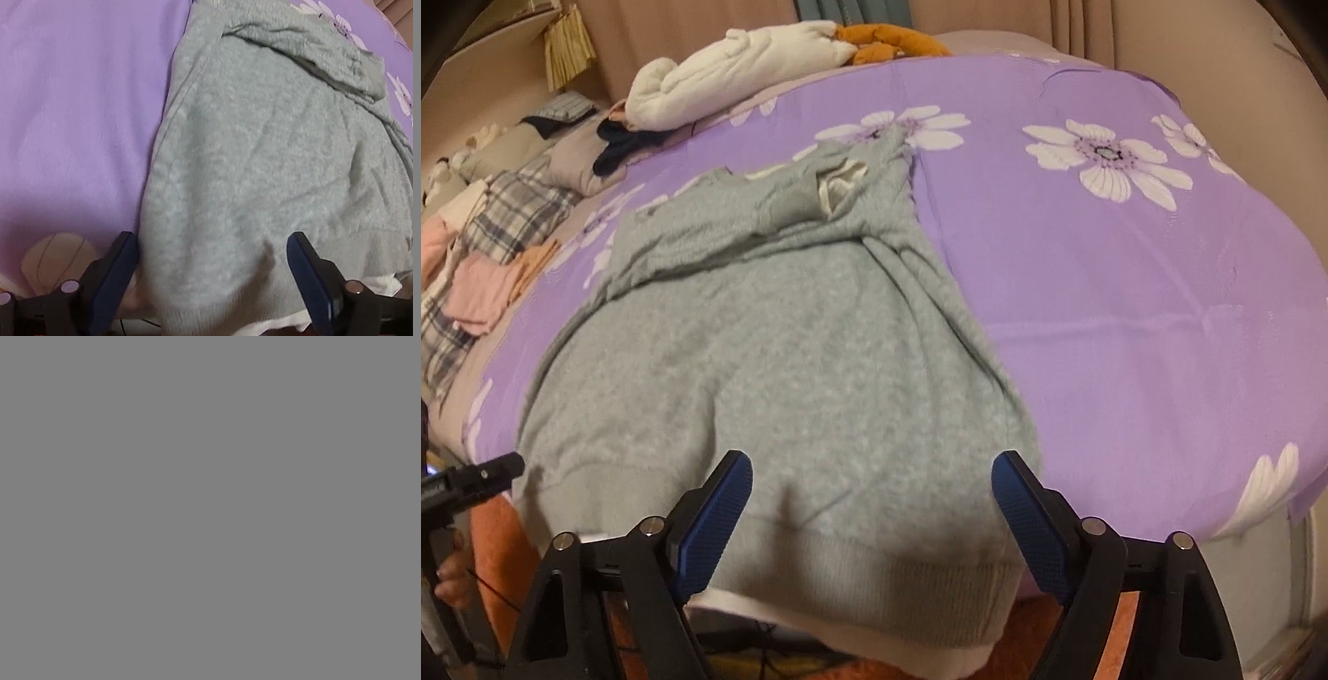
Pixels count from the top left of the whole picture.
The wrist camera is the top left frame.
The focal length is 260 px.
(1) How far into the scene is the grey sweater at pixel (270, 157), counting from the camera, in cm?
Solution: Estimated at 16.0 centimeters.
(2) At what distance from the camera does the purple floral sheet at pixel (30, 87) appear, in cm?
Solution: Approximately 10.9 centimeters.
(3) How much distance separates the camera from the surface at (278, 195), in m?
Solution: About 0.150 meters from the camera.
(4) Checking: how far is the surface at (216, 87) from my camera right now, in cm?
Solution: Roughly 16.2 centimeters from the viewpoint.
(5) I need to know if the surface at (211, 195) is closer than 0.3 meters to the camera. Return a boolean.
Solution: True
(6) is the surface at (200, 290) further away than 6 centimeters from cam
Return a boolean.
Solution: True
